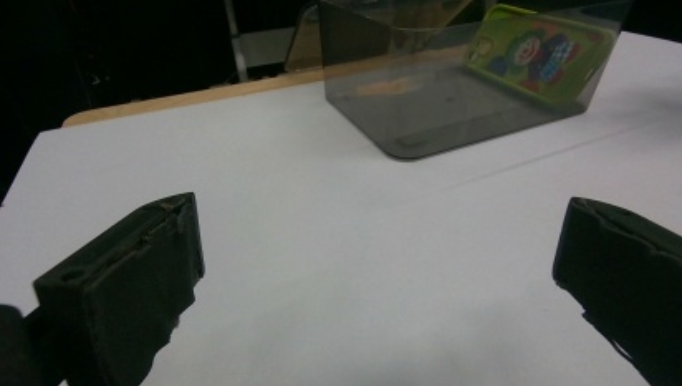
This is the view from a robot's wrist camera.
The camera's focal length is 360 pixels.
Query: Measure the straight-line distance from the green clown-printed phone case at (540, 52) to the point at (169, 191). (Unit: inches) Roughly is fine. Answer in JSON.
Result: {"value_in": 12}
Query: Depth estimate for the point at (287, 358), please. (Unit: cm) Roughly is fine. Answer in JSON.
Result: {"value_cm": 16}
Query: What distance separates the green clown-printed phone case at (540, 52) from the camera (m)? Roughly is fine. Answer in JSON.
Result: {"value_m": 0.28}
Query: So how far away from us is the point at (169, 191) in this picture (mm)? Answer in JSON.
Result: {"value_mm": 269}
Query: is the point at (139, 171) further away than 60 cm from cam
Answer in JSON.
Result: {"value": false}
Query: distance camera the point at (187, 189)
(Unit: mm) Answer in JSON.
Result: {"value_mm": 269}
